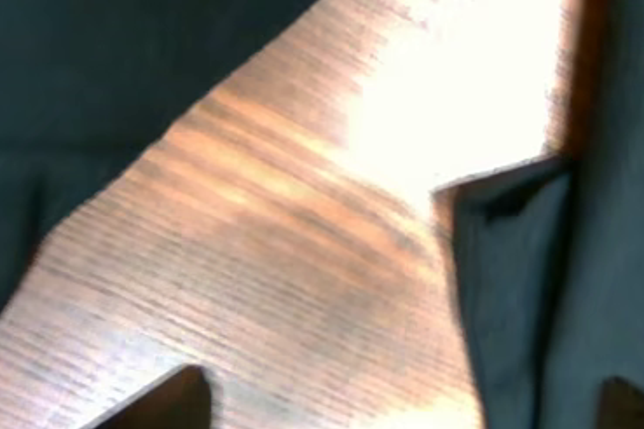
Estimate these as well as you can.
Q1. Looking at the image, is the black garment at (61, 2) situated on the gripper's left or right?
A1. left

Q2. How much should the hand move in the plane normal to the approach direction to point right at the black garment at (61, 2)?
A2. left: 0.073 m and up: 0.057 m

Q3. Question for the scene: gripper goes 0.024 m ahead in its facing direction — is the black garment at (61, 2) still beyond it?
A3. yes

